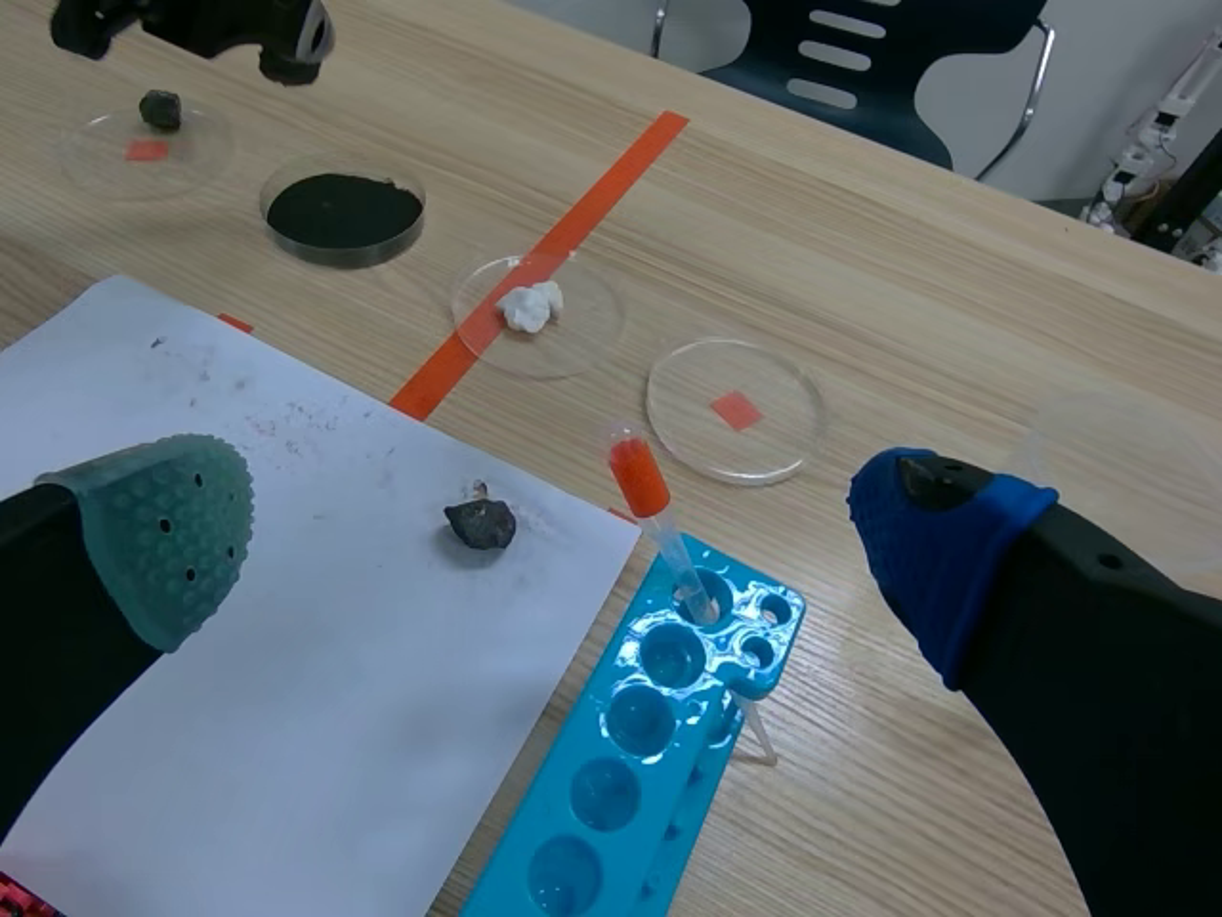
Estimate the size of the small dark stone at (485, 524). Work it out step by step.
Real size ≈ 2.6 cm
Endpoints: (451, 524), (514, 524)
Apparent size = 514 − 451 = 63 px
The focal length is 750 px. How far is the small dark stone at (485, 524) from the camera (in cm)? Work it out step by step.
Depth = focal length × real size / apparent size = 750 × 2.6 / 63 = 31.0 cm
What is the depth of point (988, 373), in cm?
42.2
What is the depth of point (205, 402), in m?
0.34
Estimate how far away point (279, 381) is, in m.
0.35
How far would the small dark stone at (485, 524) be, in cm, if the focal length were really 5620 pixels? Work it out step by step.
Depth = focal length × real size / apparent size = 5620 × 2.6 / 63 = 231.9 cm
